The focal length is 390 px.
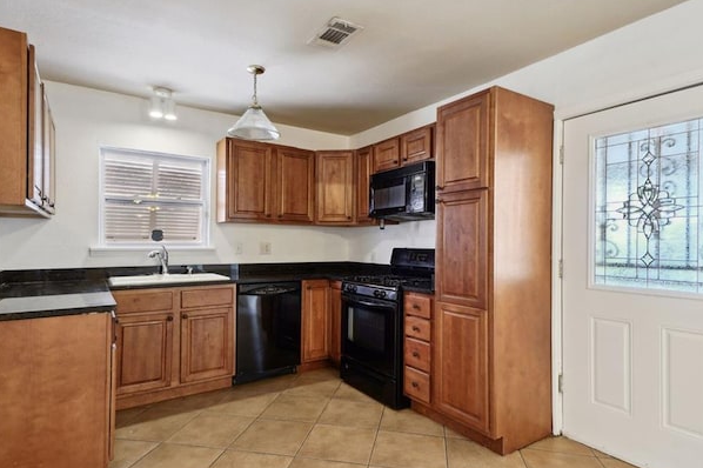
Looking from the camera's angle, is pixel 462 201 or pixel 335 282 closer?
pixel 462 201

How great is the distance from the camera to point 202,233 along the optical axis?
149 inches

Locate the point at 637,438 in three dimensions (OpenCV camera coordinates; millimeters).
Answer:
(1613, 1150, 2177)

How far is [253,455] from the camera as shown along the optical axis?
226 cm

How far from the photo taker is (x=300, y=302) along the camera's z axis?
3668 mm

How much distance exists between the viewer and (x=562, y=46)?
251 centimetres

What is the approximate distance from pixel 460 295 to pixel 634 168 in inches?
48.6

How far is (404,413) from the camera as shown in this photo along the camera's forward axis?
287cm

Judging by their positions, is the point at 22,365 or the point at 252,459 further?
the point at 252,459

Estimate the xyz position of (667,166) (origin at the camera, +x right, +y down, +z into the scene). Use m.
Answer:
(1.70, -0.36, 2.11)

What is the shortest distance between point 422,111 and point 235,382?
2.99 meters

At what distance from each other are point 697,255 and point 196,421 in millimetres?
3160

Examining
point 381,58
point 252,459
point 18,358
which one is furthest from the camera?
point 381,58

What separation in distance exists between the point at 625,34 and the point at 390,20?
1364mm

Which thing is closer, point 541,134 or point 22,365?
point 22,365

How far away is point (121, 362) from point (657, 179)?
3667 mm

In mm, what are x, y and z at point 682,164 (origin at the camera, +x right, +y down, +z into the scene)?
(1735, -366, 2049)

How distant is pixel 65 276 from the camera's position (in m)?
3.09

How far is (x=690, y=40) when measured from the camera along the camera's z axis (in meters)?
2.02

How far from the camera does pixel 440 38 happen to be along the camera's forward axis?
2.42 meters

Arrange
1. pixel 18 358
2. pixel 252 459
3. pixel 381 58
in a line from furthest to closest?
pixel 381 58
pixel 252 459
pixel 18 358

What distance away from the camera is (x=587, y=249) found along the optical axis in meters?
2.45

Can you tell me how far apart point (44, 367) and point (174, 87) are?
7.66 ft
